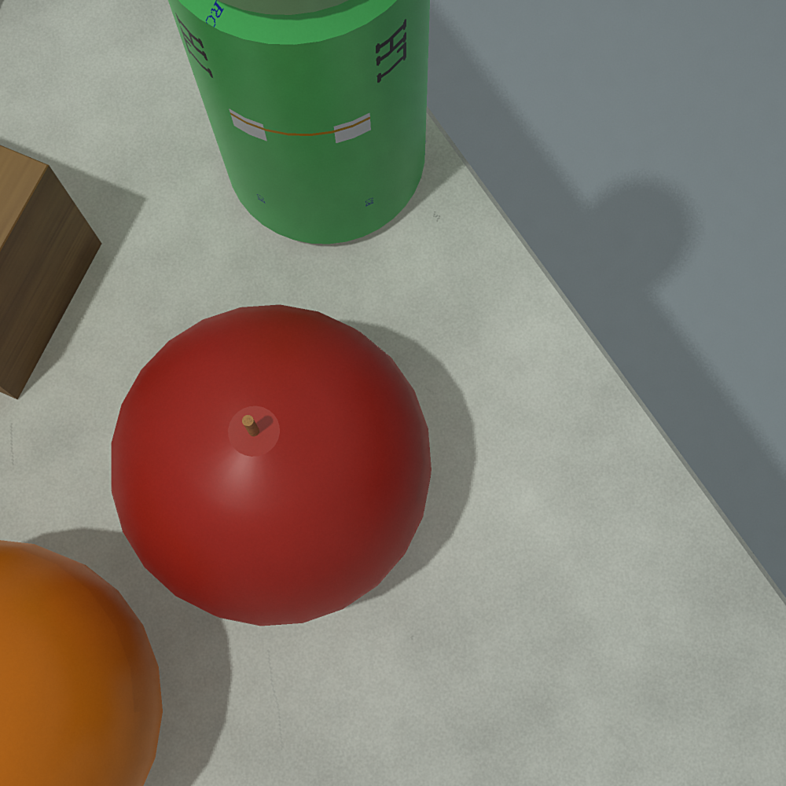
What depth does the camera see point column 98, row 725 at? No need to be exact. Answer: Point column 98, row 725 sits about 0.25 m away.
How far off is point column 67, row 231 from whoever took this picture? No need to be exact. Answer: 0.32 m, roughly.
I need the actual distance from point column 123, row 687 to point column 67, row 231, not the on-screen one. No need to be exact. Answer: They're about 0.13 m apart.
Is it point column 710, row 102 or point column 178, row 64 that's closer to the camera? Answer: Pretty sure it's point column 178, row 64.
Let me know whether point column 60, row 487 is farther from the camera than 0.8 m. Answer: no
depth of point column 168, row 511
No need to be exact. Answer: Roughly 0.26 m.
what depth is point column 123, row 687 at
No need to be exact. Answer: 0.26 m, roughly.
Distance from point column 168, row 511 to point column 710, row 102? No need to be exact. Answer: Straight line: 0.91 m.
